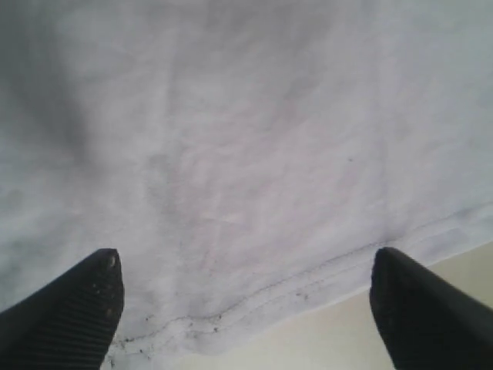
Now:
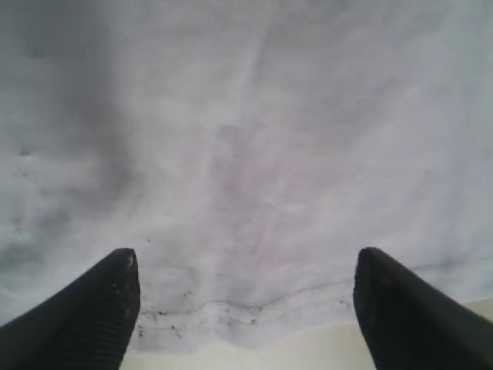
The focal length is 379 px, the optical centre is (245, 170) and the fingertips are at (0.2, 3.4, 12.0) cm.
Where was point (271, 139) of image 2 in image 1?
[199, 159]
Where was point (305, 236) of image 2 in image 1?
[250, 241]
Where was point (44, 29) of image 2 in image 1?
out of view
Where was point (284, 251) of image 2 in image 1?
[233, 259]
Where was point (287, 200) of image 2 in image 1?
[226, 212]
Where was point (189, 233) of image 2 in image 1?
[140, 261]
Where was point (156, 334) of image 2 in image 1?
[127, 360]
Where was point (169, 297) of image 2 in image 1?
[132, 324]
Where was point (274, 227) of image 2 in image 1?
[219, 239]
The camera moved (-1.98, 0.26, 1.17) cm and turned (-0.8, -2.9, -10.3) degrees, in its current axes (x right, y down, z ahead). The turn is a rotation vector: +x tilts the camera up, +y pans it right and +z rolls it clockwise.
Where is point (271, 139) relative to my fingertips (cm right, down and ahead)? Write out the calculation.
Match in image 1: (199, 159)
Lens distortion: small
Without the rotation = (199, 159) rotated by (0.8, 2.9, 10.3) degrees = (221, 147)
Parallax in x = 221 - 271 = -50 px
Pixels from centre = 221 - 245 = -24 px
Depth = (focal length * move right - pixels from centre * move ahead) / parallax = (379 * (-1.98) - (-24) * 1.17) / (-50) = (-750.42 - (-28.08)) / (-50) = -722.34 / (-50) = 14.4 cm
Right of the camera = (x - centre x) * depth / focal length = (271 - 245) * 14.4 / 379 = 1.0 cm
Down from the camera = (y - centre y) * depth / focal length = (139 - 170) * 14.4 / 379 = -1.2 cm
Offset = (right, down, depth) - fingertips = (1.0, -1.2, 14.4) - (0.2, 3.4, 12.0) = (0.8, -4.6, 2.4) cm
Between the fingers? no
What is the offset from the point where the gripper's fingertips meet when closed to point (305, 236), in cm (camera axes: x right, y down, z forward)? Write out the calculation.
Match in image 1: (250, 241)
Lens distortion: small
Without the rotation = (250, 241) rotated by (0.8, 2.9, 10.3) degrees = (257, 237)
Parallax in x = 257 - 305 = -48 px
Pixels from centre = 257 - 245 = 12 px
Depth = (focal length * move right - pixels from centre * move ahead) / parallax = (379 * (-1.98) - 12 * 1.17) / (-48) = (-750.42 - 14.04) / (-48) = -764.46 / (-48) = 15.9 cm
Right of the camera = (x - centre x) * depth / focal length = (305 - 245) * 15.9 / 379 = 2.5 cm
Down from the camera = (y - centre y) * depth / focal length = (236 - 170) * 15.9 / 379 = 2.8 cm
Offset = (right, down, depth) - fingertips = (2.5, 2.8, 15.9) - (0.2, 3.4, 12.0) = (2.3, -0.6, 3.9) cm
Between the fingers? no
